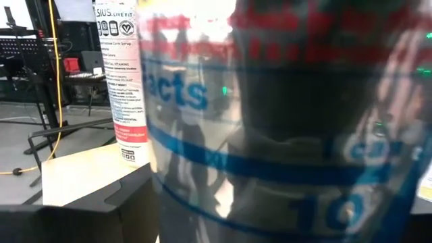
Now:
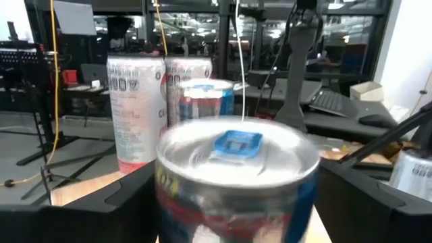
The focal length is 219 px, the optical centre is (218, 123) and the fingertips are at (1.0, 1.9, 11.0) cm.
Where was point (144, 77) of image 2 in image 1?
[138, 17]
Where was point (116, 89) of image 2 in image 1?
[106, 34]
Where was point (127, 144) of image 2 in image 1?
[123, 102]
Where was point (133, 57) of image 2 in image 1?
out of view
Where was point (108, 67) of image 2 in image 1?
[96, 8]
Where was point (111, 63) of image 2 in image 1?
[99, 3]
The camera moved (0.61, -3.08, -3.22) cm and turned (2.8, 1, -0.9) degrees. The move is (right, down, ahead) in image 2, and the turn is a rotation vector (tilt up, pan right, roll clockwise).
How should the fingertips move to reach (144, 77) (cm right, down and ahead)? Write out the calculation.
In image 1: (138, 17)
Lens distortion: small
Without the rotation = (138, 17) rotated by (-2.8, -1, 0.9) degrees = (137, 28)
Parallax in y = 28 − 77 = -49 px
Pixels from centre = 28 − 123 = -95 px
Depth = (focal length × move down − pixels from centre × move ahead) ÷ parallax = (219 × (-3.08) − (-95) × (-3.22)) ÷ (-49) = (-674.52 − 305.9) ÷ (-49) = -980.42 ÷ (-49) = 20.0 cm
Right of the camera = (x − centre x) × depth ÷ focal length = (144 − 218) × 20.0 ÷ 219 = -6.8 cm
Down from the camera = (y − centre y) × depth ÷ focal length = (77 − 123) × 20.0 ÷ 219 = -4.2 cm
Offset = (right, down, depth) − fingertips = (-6.8, -4.2, 20.0) − (1.0, 1.9, 11.0) = (-7.8, -6.1, 9.0) cm
Would closing now pinch that exact spot? no
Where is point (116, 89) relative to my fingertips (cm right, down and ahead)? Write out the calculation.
In image 1: (106, 34)
Lens distortion: small
Without the rotation = (106, 34) rotated by (-2.8, -1, 0.9) degrees = (105, 44)
Parallax in y = 44 − 89 = -45 px
Pixels from centre = 44 − 123 = -79 px
Depth = (focal length × move down − pixels from centre × move ahead) ÷ parallax = (219 × (-3.08) − (-79) × (-3.22)) ÷ (-45) = (-674.52 − 254.38) ÷ (-45) = -928.9 ÷ (-45) = 20.6 cm
Right of the camera = (x − centre x) × depth ÷ focal length = (116 − 218) × 20.6 ÷ 219 = -9.6 cm
Down from the camera = (y − centre y) × depth ÷ focal length = (89 − 123) × 20.6 ÷ 219 = -3.2 cm
Offset = (right, down, depth) − fingertips = (-9.6, -3.2, 20.6) − (1.0, 1.9, 11.0) = (-10.6, -5.1, 9.6) cm
Would closing now pinch that exact spot? no
